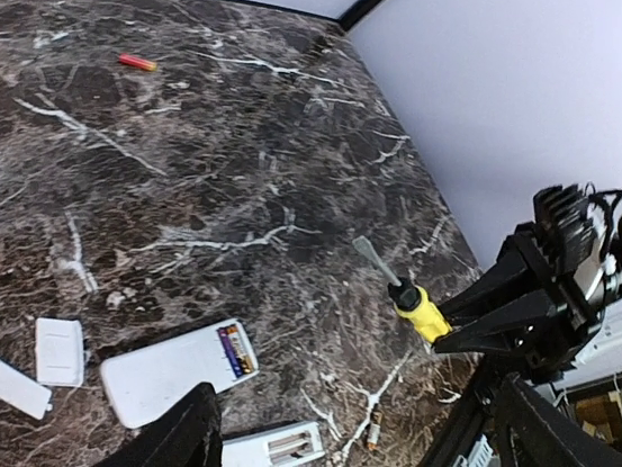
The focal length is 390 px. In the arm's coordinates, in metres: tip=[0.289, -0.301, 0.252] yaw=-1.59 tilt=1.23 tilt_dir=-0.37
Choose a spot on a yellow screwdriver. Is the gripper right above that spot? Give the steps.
Yellow screwdriver: at (413, 306)
Going straight down, the gripper lands at: (142, 415)
Gap right in the image ~ 0.080 m
Gap up in the image ~ 0.063 m
Image right, in the arm's axes = (cos(yaw), sin(yaw)) = (cos(-1.59), sin(-1.59)) = (-0.019, -1.000)
Image up, in the arm's axes = (-sin(yaw), cos(yaw)) = (1.000, -0.019)
Move = gap right * image right + gap up * image up = 0.080 * (-0.019, -1.000) + 0.063 * (1.000, -0.019) = (0.061, -0.081) m
New position = tip + move = (0.289, -0.301) + (0.061, -0.081) = (0.350, -0.382) m
Length of the move = sqrt(0.061**2 + (-0.081)**2) = 0.101 m
Lined up (within 0.02 m)? 0.101 >= 0.02, so no
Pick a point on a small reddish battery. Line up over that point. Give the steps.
Small reddish battery: at (126, 59)
Going straight down, the gripper lands at: (142, 415)
Gap right in the image ~ -0.125 m
Gap up in the image ~ 0.324 m
Image right, in the arm's axes = (cos(yaw), sin(yaw)) = (cos(-1.59), sin(-1.59)) = (-0.019, -1.000)
Image up, in the arm's axes = (-sin(yaw), cos(yaw)) = (1.000, -0.019)
Move = gap right * image right + gap up * image up = -0.125 * (-0.019, -1.000) + 0.324 * (1.000, -0.019) = (0.326, 0.119) m
New position = tip + move = (0.289, -0.301) + (0.326, 0.119) = (0.615, -0.182) m
Length of the move = sqrt(0.326**2 + 0.119**2) = 0.347 m
Already lined up (within 0.02 m)? 0.347 >= 0.02, so no
